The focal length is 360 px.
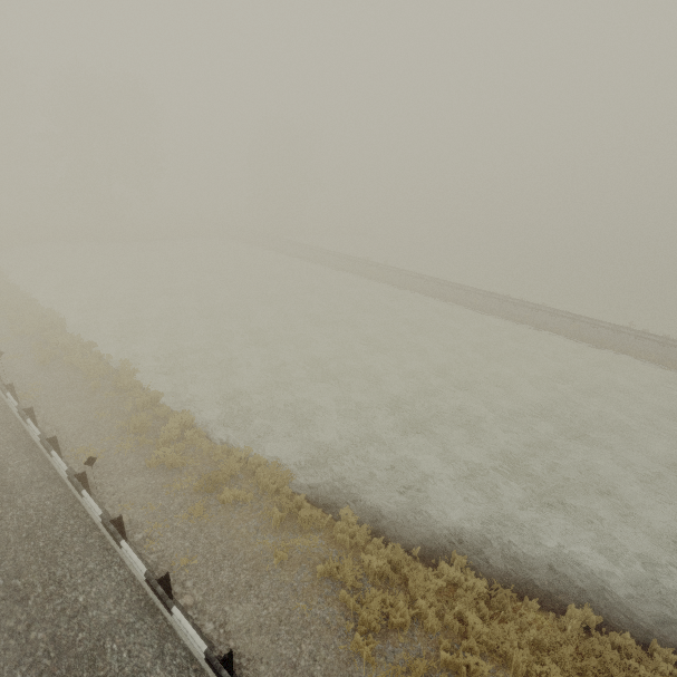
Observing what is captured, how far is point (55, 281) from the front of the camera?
26655 mm

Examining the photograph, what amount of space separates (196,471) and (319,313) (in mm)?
17621

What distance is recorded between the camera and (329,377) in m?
18.3

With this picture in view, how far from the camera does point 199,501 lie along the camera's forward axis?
923 centimetres

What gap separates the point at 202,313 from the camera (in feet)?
79.0

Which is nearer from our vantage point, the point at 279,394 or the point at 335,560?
the point at 335,560

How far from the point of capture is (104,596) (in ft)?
23.8

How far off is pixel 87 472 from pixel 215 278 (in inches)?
958

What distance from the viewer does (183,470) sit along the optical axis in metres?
10.8

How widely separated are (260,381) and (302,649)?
11269mm

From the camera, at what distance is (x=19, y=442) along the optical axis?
10825 mm

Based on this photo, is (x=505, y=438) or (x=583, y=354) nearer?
(x=505, y=438)

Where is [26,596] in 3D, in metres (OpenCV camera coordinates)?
(-6.32, 5.21, 7.06)

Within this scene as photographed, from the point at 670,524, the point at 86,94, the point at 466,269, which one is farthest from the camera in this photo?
the point at 466,269

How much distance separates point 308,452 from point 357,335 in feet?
40.6

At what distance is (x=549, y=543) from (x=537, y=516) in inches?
39.2

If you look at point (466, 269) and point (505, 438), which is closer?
point (505, 438)

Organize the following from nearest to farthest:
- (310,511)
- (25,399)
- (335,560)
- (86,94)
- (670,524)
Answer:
(335,560) < (310,511) < (670,524) < (25,399) < (86,94)
